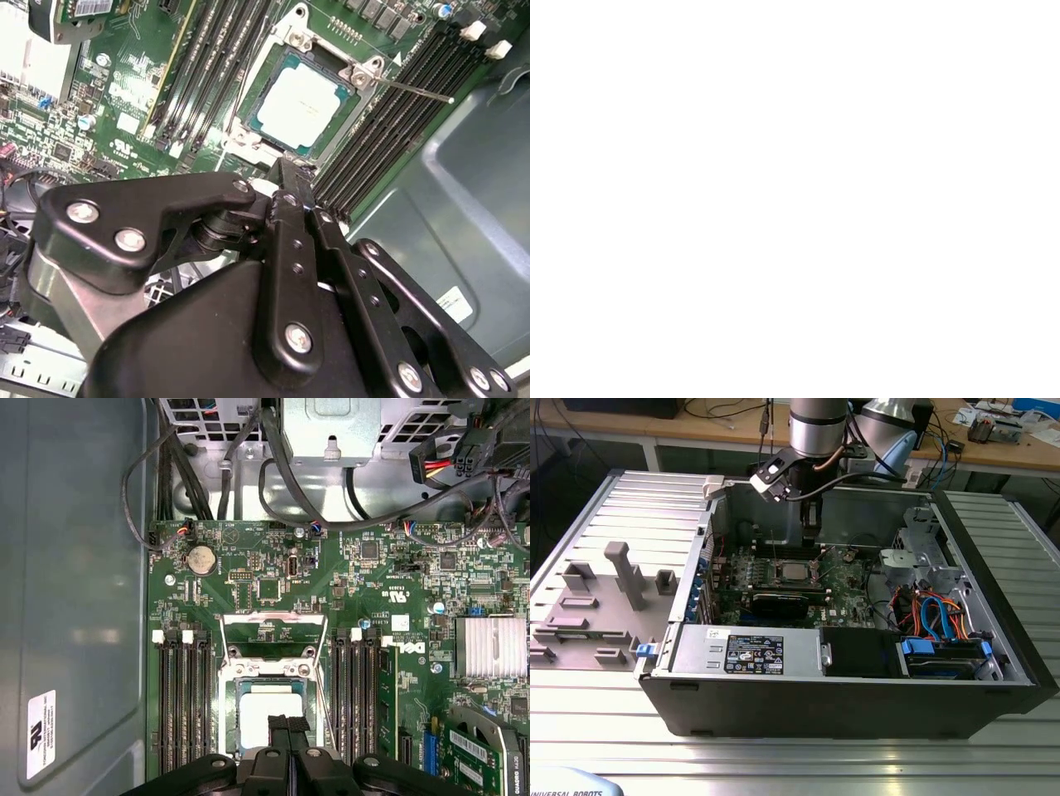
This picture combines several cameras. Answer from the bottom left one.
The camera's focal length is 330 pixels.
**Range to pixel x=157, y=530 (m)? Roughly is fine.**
0.24

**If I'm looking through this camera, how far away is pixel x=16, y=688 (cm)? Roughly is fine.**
12

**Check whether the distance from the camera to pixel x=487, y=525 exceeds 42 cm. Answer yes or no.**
no

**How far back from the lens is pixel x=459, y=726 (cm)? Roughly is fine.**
21

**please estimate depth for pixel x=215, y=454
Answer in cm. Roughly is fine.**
26

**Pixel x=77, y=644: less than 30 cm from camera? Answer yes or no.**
yes

